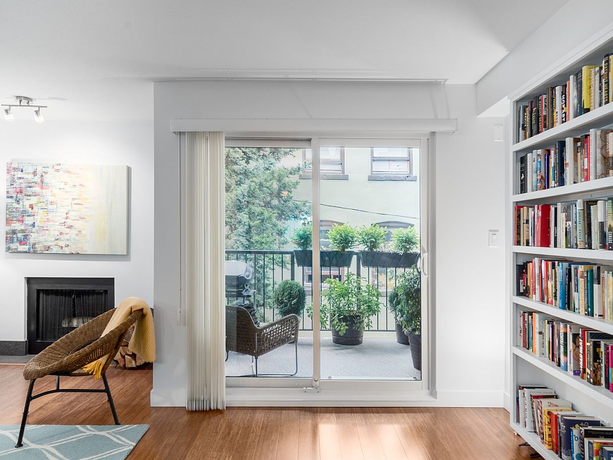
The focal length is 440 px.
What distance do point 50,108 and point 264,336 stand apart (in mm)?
3065

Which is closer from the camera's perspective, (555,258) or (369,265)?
(555,258)

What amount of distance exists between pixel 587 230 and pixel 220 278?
2.49 m

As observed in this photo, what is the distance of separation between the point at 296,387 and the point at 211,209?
5.28 feet

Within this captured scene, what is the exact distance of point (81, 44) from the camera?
278cm

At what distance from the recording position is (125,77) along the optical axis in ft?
11.1

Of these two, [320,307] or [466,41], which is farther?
[320,307]

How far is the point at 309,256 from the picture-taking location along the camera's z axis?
3633 millimetres

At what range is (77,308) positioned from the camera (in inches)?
189

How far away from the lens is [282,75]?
3.34m

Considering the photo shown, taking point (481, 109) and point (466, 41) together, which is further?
point (481, 109)

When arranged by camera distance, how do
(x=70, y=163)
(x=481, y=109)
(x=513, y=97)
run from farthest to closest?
(x=70, y=163)
(x=481, y=109)
(x=513, y=97)

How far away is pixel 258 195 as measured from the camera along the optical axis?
3634 millimetres

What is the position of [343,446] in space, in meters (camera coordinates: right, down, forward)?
(0.24, 1.39, 2.80)

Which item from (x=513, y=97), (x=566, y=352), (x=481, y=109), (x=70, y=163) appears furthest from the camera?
(x=70, y=163)

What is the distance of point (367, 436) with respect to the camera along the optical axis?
295 cm

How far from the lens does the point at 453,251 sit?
348 centimetres

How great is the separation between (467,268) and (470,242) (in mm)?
204

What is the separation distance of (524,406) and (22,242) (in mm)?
4977

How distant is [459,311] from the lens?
11.4 feet

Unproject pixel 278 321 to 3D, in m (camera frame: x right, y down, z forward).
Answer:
(-0.23, 0.76, 3.63)

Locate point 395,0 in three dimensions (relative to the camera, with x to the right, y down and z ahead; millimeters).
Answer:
(453, -1169, 2208)

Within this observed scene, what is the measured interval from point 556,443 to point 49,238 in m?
4.87
